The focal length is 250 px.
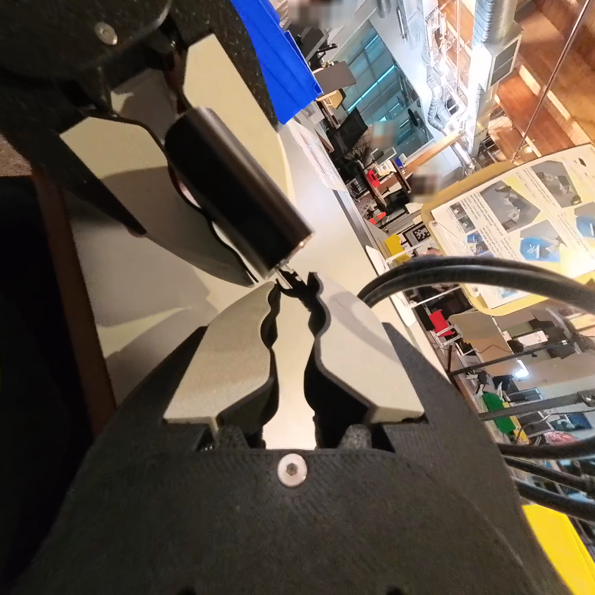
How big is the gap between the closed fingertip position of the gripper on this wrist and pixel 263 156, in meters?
0.065

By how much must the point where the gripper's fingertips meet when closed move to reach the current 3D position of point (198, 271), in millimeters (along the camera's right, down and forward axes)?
(-70, -9, 34)

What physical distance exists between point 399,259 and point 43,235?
226.6 centimetres

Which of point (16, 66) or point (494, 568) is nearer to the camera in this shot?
point (494, 568)

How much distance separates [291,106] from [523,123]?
5.865m

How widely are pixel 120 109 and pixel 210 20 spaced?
2.02 inches

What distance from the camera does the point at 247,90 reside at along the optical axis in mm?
107

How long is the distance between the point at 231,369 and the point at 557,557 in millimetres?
465

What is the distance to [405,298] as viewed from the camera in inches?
28.21

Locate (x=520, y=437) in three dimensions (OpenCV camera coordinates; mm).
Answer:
(1581, 994, 1773)

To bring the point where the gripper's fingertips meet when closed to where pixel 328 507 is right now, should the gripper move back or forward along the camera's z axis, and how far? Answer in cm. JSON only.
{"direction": "back", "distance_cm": 9.9}

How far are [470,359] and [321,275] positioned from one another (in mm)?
2235

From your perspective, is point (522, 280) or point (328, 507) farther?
point (522, 280)

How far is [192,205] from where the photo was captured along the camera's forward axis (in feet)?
0.360

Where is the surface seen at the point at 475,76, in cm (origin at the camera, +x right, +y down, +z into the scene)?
(266.8, -330.3, 373.4)

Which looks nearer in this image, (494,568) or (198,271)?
(494,568)

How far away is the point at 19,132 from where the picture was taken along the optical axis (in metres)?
0.085

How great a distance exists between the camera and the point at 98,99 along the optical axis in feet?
0.300

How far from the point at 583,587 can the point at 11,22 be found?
21.74 inches

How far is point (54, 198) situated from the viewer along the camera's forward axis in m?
0.130

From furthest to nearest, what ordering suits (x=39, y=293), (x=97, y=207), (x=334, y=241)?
(x=334, y=241) > (x=39, y=293) > (x=97, y=207)

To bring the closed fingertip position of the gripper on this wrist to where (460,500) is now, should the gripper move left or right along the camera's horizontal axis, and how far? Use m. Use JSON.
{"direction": "right", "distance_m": 0.031}

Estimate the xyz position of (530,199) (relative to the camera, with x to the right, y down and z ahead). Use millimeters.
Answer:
(544, -229, 582)

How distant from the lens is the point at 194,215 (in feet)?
0.364

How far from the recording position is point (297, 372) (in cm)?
21.2

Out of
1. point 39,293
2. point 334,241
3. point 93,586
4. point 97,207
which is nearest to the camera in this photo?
point 93,586

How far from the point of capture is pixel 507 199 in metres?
0.595
